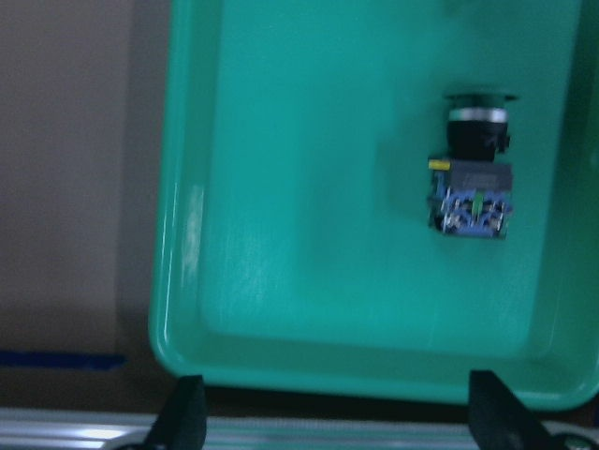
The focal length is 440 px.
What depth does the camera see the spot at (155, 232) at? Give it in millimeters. 224 mm
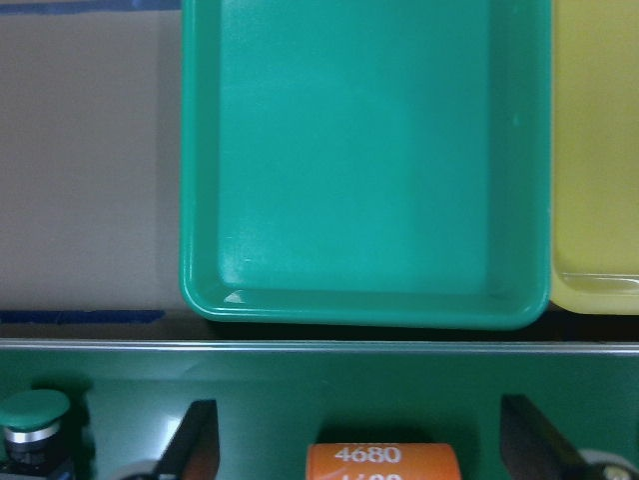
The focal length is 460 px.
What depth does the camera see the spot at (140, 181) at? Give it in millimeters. 348 mm
